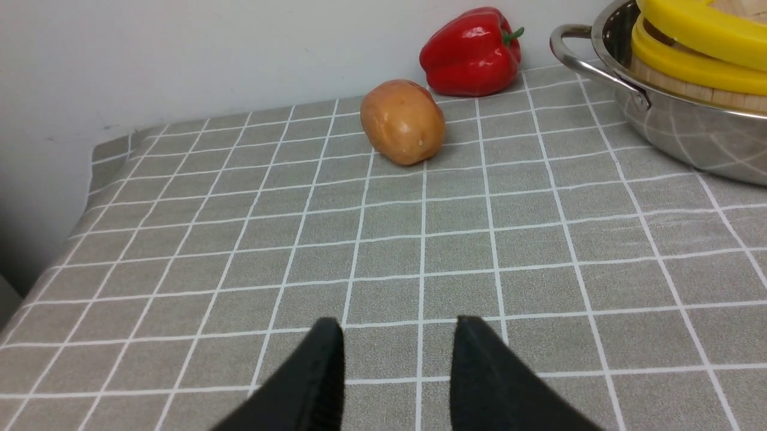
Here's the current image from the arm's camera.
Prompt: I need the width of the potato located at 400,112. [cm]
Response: Looks like 6.0 centimetres.

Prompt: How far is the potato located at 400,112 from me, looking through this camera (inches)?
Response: Maybe 16.0 inches.

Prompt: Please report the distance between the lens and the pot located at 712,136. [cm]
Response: The depth is 31.7 centimetres.

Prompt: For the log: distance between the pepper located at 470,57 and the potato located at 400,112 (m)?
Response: Close to 0.112 metres.

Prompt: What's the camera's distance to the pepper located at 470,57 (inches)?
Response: I'd estimate 18.7 inches.

